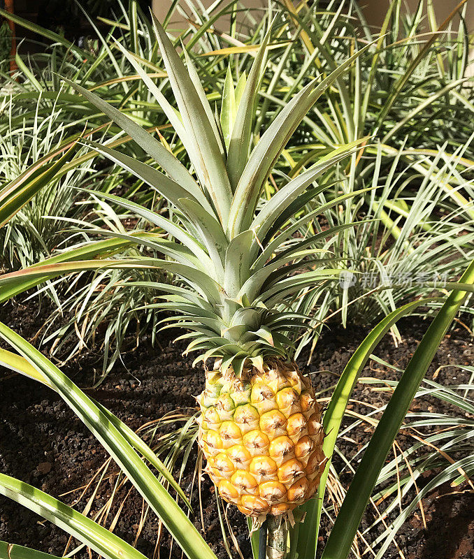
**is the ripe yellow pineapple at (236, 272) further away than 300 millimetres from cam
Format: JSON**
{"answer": true}

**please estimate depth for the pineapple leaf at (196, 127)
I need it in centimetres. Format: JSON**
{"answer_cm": 60.4}

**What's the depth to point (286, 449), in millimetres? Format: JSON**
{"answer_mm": 640}

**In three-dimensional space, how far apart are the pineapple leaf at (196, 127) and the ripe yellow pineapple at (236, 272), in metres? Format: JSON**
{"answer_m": 0.134}

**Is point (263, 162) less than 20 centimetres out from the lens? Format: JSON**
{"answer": false}

